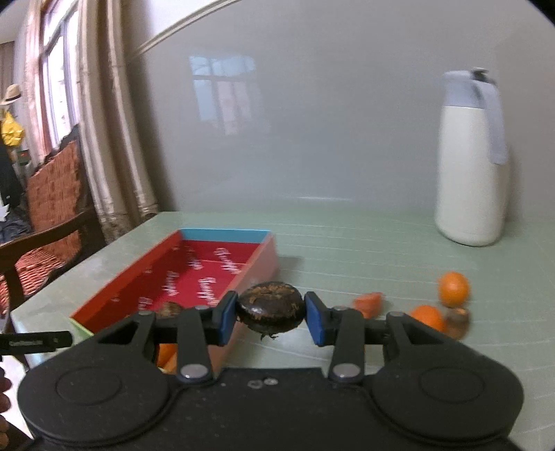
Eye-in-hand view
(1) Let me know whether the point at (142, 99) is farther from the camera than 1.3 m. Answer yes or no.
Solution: no
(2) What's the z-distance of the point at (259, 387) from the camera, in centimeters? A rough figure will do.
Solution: approx. 5 cm
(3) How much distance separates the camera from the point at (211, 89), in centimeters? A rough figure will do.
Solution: approx. 54 cm
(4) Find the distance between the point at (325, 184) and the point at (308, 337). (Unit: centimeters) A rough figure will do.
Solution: approx. 35 cm
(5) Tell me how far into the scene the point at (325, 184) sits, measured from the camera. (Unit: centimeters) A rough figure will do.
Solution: approx. 51 cm
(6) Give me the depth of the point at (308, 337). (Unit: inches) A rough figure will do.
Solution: approx. 9 in
